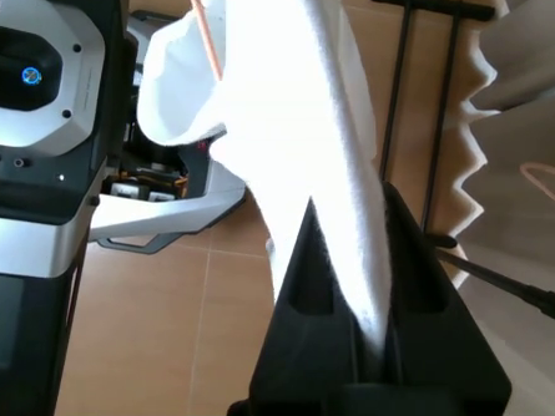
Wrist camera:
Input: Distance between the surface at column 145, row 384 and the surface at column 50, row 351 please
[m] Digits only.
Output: 1.071
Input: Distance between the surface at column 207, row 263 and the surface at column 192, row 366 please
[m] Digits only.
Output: 0.340
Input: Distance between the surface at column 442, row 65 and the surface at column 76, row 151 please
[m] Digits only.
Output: 1.134
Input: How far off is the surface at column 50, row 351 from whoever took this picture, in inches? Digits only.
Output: 15.3
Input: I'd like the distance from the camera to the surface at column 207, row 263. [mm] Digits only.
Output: 1315
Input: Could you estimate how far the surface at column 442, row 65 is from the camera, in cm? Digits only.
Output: 120.7
